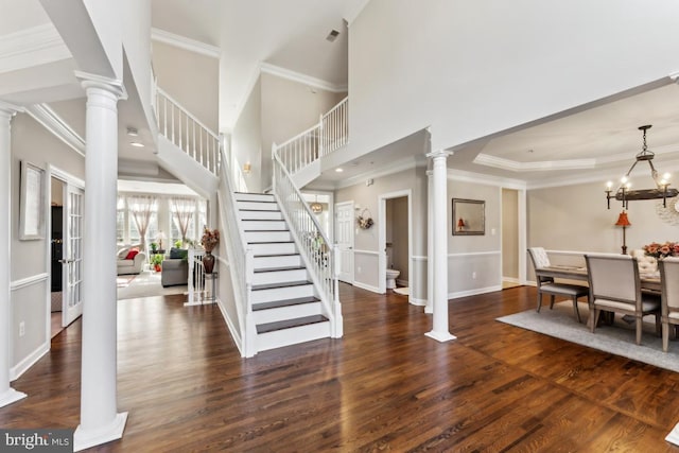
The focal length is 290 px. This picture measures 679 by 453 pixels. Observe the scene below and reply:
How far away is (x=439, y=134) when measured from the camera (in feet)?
11.4

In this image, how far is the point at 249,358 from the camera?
9.82ft

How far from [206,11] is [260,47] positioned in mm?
1221

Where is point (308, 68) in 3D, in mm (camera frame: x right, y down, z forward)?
(-753, -3801, 6922)

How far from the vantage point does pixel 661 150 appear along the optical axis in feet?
15.1

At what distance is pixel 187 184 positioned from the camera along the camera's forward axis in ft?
17.2

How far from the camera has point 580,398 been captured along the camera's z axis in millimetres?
2279

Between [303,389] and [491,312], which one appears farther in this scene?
[491,312]

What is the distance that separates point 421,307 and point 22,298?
16.6ft

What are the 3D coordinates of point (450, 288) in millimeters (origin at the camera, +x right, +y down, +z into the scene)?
(2142, 1189, 5562)

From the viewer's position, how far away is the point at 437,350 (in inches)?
126

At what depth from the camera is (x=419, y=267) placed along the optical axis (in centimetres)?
525

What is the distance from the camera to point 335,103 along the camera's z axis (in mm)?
7770

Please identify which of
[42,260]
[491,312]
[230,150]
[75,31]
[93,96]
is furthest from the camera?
[230,150]

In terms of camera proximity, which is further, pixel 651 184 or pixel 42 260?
pixel 651 184

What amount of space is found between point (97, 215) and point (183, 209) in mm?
11052

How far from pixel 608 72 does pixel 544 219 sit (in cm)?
538

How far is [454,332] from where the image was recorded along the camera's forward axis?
376 centimetres

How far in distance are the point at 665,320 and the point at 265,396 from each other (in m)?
4.07

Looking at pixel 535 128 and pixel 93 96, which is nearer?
pixel 93 96

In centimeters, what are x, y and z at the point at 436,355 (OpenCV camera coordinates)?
(103, 138, 306)

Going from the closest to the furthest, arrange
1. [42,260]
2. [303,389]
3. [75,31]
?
[75,31], [303,389], [42,260]

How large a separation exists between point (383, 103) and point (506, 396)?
155 inches
